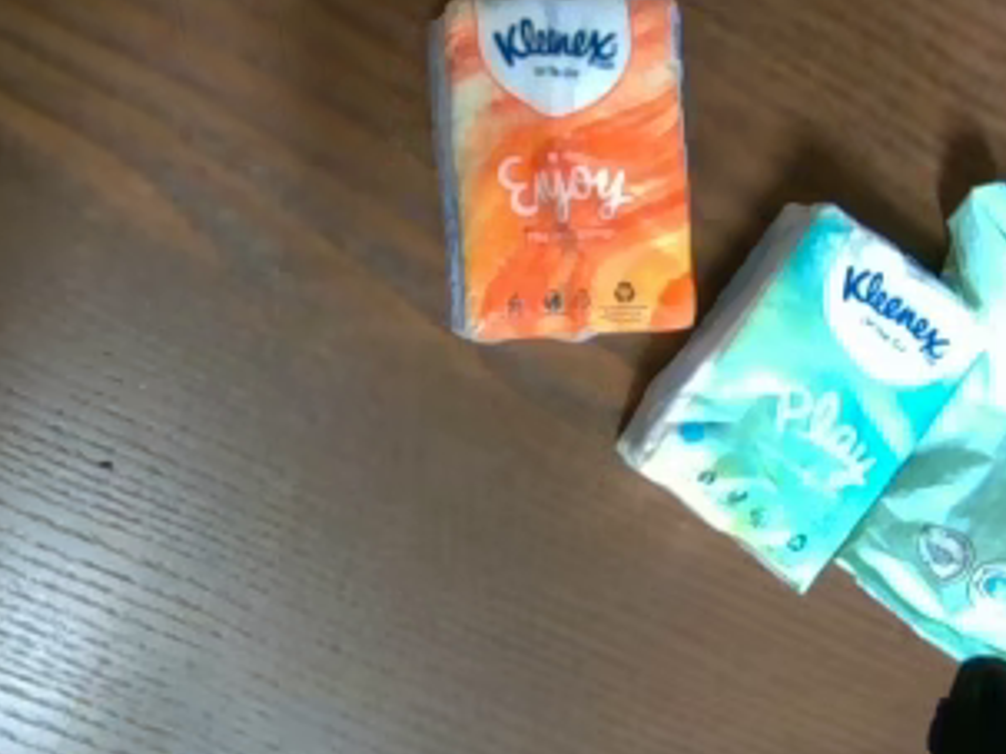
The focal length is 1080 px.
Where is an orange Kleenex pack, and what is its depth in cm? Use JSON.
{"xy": [552, 54], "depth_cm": 22.9}
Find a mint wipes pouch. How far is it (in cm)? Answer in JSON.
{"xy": [987, 553], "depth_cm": 24.8}
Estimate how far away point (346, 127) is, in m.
0.26
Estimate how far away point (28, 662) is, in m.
0.26
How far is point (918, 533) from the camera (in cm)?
24.4
